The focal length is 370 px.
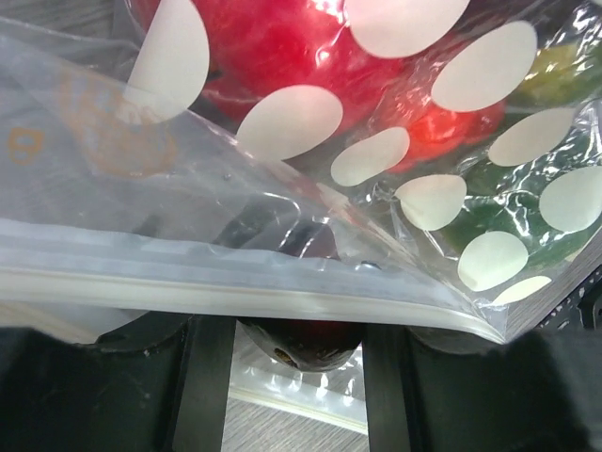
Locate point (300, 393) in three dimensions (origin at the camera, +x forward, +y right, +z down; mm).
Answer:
(184, 0, 83)

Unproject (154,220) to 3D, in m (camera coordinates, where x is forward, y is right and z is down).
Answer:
(0.138, -0.055, -0.003)

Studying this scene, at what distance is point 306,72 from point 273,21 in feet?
0.048

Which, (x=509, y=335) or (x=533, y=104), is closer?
(x=533, y=104)

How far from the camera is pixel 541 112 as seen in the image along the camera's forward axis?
118 mm

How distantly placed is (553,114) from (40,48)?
0.166 m

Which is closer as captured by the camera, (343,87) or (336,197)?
(343,87)

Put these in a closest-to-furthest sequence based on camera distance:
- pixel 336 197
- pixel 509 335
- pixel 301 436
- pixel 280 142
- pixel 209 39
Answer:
1. pixel 209 39
2. pixel 280 142
3. pixel 336 197
4. pixel 301 436
5. pixel 509 335

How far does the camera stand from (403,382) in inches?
2.89

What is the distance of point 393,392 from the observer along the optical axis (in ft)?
0.266

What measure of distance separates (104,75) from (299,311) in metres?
0.104

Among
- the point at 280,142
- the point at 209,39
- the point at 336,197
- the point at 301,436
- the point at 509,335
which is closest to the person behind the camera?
the point at 209,39

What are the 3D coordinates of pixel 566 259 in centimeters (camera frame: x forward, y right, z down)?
(16.3, 11.9, 1.4)

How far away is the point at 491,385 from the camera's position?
4.7 cm

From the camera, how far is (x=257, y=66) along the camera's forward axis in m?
0.089

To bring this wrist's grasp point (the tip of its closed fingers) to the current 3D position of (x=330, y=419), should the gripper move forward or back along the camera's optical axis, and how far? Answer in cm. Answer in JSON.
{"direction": "forward", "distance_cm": 4.7}

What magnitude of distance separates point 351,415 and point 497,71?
180 millimetres

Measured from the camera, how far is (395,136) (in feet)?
0.386

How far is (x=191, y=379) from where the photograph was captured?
0.080m

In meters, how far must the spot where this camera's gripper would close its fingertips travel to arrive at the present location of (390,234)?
0.042

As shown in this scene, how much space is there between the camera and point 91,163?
0.413 ft

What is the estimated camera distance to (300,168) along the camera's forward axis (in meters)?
0.118

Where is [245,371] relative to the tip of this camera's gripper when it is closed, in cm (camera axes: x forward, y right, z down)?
(1.8, -2.3, 4.8)

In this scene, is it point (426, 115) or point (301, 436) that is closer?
point (426, 115)

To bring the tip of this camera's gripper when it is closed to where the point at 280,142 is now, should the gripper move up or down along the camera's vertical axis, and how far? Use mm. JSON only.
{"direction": "up", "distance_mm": 41}

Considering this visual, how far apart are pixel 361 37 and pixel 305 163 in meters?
0.041
